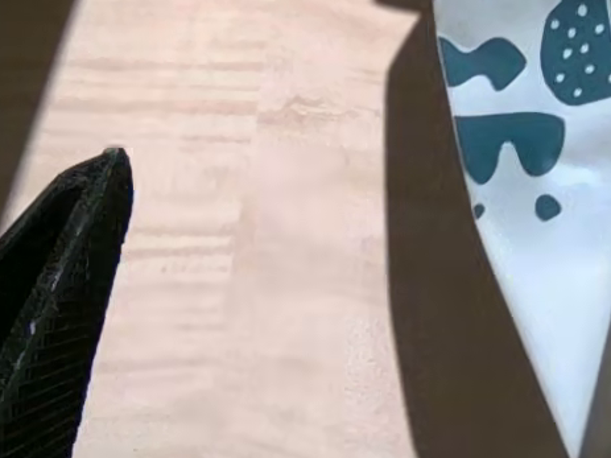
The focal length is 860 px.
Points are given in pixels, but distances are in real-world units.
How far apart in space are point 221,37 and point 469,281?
0.441 feet

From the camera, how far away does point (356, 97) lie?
31.4 cm

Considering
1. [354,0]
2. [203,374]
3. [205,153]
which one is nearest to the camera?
[203,374]

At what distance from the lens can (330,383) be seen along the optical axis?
0.847ft

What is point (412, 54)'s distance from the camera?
325 millimetres

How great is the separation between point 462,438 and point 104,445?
10.3 cm

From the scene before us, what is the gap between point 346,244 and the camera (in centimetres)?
28.2

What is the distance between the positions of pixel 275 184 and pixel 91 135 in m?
0.068

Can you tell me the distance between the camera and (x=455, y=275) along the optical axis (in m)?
0.277

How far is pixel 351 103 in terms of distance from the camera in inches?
12.30

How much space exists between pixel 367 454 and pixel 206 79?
0.149 metres

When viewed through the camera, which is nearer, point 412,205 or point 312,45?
point 412,205

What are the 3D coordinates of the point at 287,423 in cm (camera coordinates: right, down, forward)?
(-0.5, 5.6, 25.2)

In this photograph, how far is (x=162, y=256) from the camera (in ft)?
0.918

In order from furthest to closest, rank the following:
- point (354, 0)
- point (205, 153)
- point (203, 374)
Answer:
1. point (354, 0)
2. point (205, 153)
3. point (203, 374)

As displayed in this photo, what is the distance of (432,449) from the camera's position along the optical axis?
0.248 metres

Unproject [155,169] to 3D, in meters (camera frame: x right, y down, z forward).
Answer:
(-0.051, -0.020, 0.297)

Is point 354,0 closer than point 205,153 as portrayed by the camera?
No

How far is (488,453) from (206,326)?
0.093 m

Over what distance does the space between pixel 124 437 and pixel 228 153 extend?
0.103 m

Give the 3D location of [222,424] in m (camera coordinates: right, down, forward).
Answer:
(-0.024, 0.056, 0.251)

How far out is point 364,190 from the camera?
0.962 feet
